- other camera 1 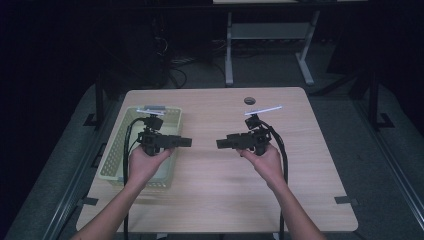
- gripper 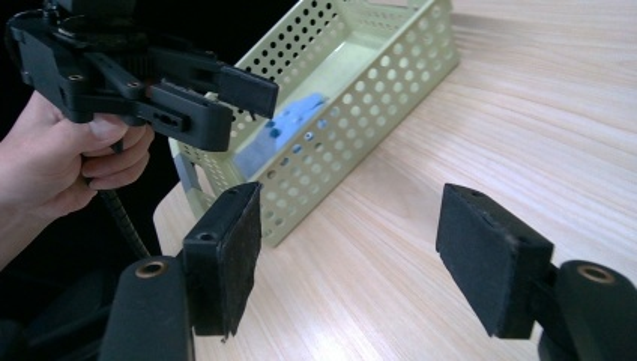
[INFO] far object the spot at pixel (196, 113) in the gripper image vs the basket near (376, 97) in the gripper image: basket near (376, 97) in the gripper image
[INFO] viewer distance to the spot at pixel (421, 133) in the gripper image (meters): 0.305
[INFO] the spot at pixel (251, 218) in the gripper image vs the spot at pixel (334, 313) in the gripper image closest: spot at pixel (251, 218) in the gripper image
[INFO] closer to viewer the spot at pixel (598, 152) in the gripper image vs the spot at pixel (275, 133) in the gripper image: spot at pixel (598, 152) in the gripper image
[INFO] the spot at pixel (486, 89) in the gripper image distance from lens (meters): 0.290
